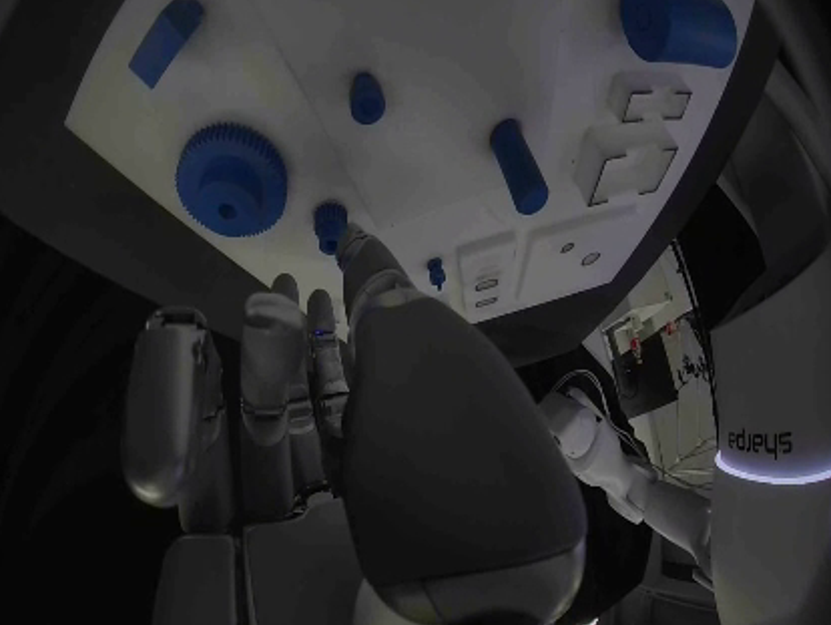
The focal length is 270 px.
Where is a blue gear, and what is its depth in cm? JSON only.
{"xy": [225, 179], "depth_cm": 10.8}
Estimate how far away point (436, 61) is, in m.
0.085
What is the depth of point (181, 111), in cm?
9.0
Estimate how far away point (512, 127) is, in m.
0.106
